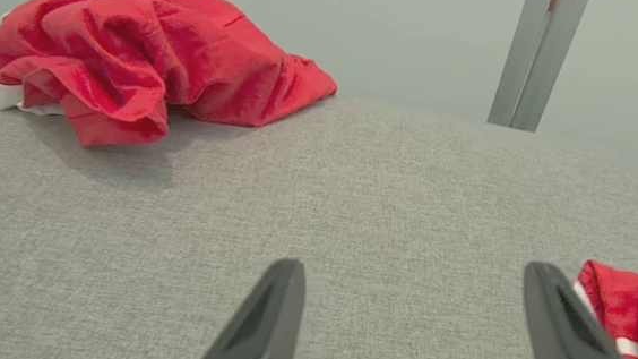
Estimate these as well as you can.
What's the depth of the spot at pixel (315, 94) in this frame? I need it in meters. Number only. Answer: 0.437
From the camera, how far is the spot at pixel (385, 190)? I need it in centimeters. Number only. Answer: 33.3
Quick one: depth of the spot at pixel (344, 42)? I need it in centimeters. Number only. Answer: 75.3
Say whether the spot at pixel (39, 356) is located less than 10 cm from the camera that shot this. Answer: no
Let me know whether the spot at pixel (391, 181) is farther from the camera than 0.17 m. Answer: yes
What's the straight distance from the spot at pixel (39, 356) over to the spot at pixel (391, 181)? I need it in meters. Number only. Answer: 0.208
